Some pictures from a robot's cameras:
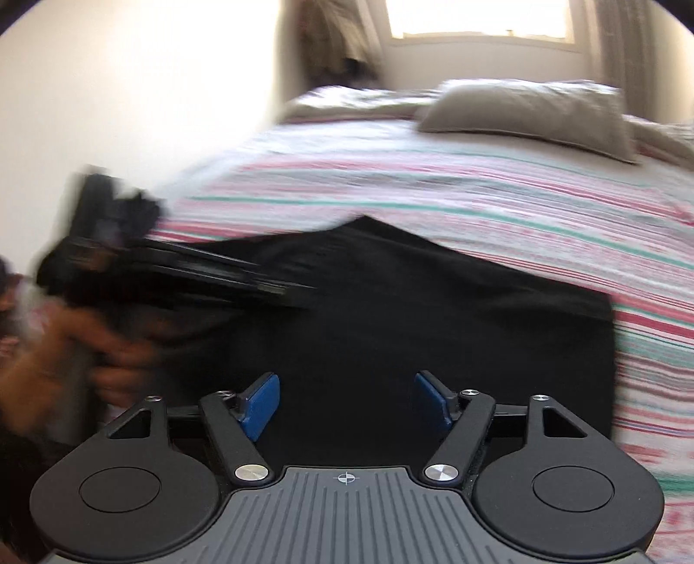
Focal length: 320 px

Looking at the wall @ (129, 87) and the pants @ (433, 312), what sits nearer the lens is the pants.
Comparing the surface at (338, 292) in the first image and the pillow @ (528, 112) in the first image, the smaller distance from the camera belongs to the surface at (338, 292) in the first image.
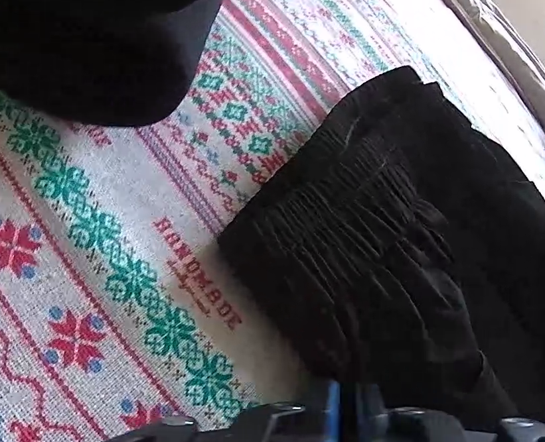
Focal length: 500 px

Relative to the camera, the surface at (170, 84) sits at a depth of 14.1 cm.
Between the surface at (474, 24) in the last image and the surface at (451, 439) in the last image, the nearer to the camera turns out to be the surface at (451, 439) in the last image.
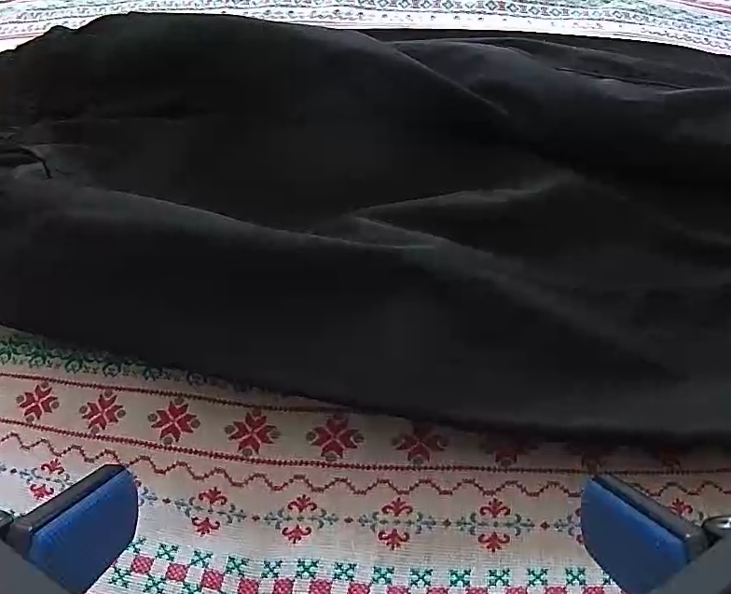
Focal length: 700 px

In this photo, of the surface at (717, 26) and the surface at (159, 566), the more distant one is the surface at (717, 26).
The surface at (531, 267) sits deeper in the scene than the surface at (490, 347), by 3.8 cm.
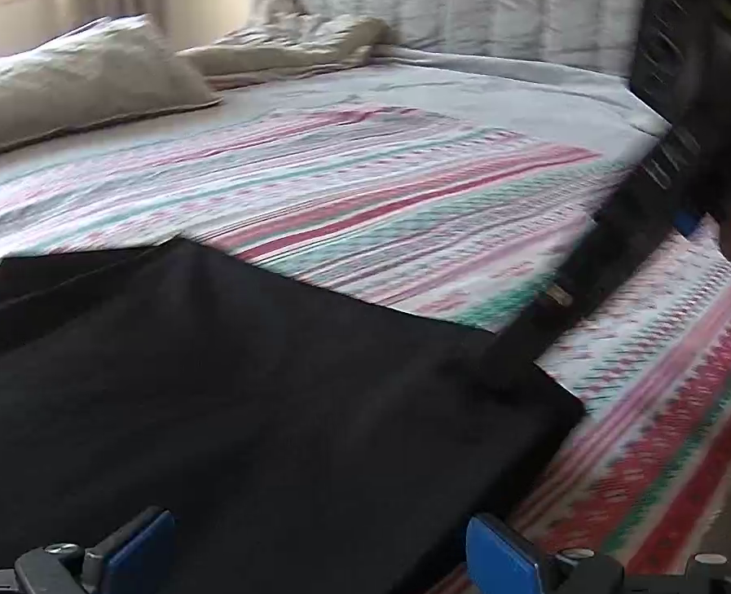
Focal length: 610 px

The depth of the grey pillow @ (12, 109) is 76.2 cm.
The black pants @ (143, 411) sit 21.6 cm from the camera.
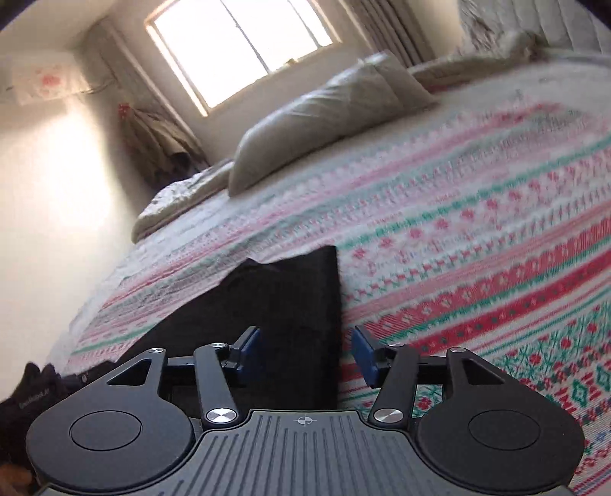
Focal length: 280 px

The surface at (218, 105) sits 203.3 cm from the camera.
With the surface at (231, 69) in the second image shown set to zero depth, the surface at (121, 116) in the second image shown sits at -7.1 cm.
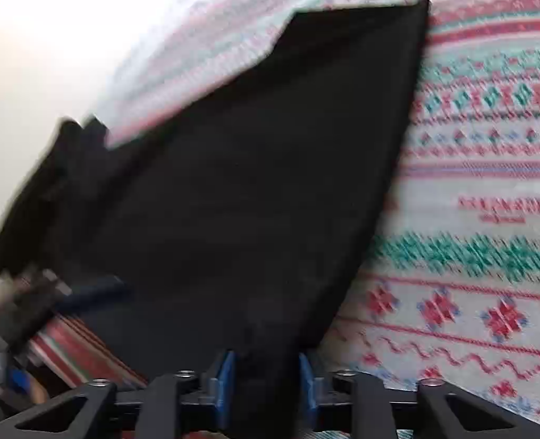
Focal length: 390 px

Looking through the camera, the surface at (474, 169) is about 15.9 cm away.
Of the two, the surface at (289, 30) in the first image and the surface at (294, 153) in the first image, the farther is the surface at (289, 30) in the first image.
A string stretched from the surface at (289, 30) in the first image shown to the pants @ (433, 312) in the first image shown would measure 248.0 cm.
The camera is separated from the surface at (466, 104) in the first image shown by 72.0 cm.
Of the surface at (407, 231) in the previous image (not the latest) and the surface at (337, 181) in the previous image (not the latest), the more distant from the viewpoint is the surface at (337, 181) in the previous image (not the latest).
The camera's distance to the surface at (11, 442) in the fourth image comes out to 19.8 cm.
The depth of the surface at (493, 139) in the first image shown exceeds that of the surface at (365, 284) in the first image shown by 40.3 cm.
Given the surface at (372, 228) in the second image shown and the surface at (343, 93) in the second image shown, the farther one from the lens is the surface at (343, 93) in the second image shown.
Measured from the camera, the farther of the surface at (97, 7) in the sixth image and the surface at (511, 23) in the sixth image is the surface at (97, 7) in the sixth image.
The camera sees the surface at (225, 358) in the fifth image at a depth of 9.2 cm.
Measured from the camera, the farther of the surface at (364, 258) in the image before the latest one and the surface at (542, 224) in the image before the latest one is the surface at (364, 258) in the image before the latest one.
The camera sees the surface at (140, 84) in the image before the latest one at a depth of 177.4 cm.
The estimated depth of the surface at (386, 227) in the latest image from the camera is 17.5 cm.
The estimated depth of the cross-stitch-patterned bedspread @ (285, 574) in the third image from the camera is 18.9 cm.
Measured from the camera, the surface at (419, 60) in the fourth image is 127.1 cm away.
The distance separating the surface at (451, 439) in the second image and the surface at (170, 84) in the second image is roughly 11.9 cm.
